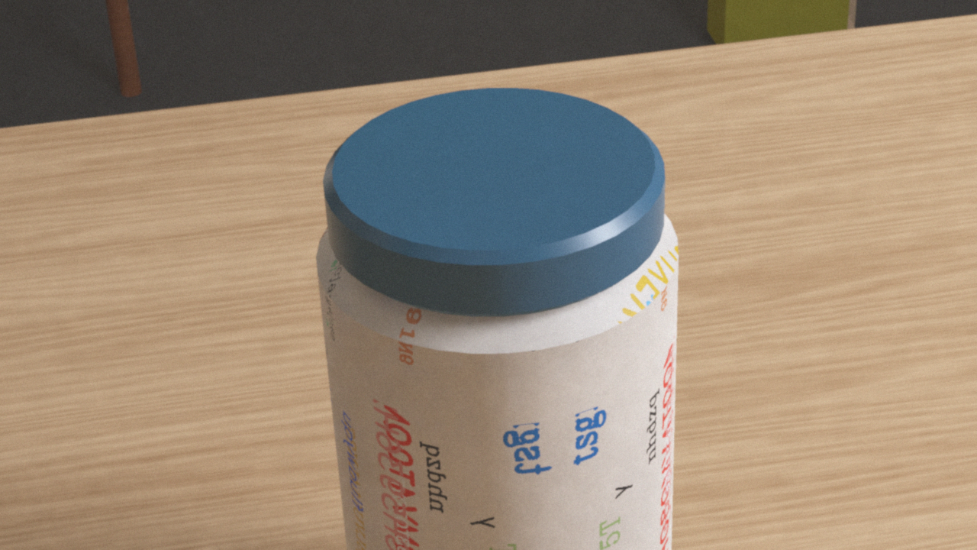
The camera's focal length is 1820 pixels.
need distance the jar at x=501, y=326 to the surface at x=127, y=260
Close to 286 millimeters.
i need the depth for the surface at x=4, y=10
2703 millimeters, roughly.
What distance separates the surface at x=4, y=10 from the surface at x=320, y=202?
They're about 2207 millimeters apart.
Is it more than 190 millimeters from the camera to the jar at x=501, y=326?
yes
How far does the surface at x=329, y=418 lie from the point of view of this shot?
I'd say 528 millimeters.
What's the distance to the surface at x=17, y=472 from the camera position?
Maybe 513 millimeters.
